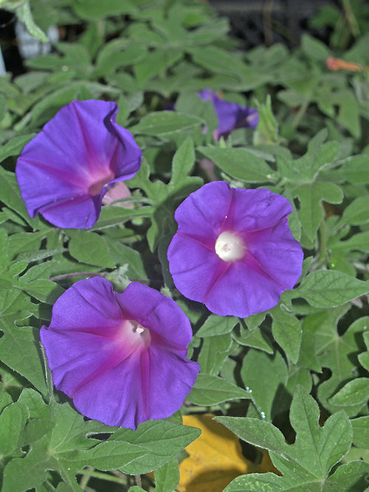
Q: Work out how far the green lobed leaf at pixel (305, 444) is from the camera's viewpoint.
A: 0.418 m
